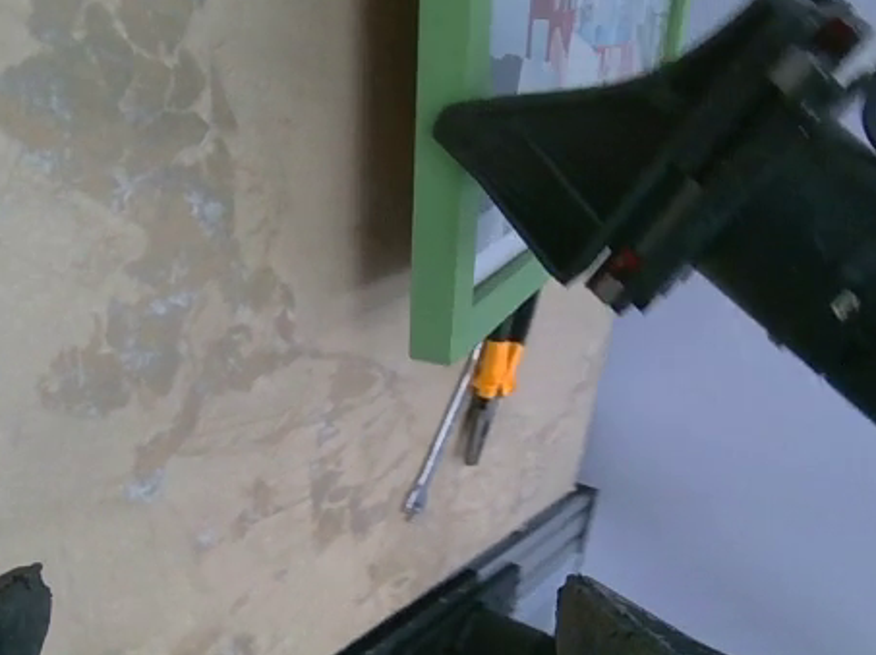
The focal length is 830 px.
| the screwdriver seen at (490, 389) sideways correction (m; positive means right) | +0.098 |
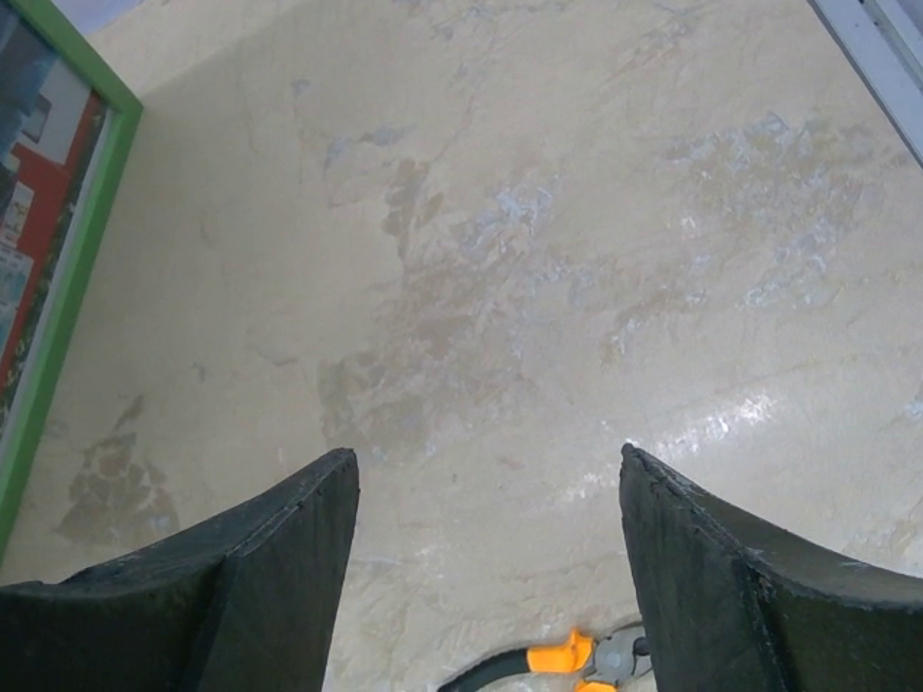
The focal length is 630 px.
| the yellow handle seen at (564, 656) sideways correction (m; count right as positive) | +0.040 |
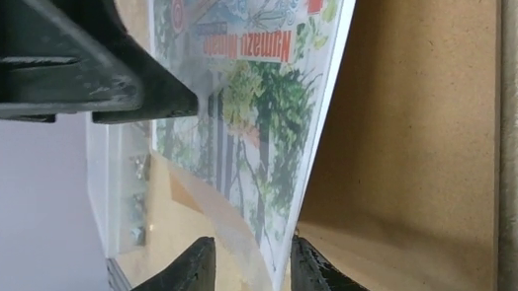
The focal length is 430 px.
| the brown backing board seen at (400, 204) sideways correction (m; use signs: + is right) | +0.053 |
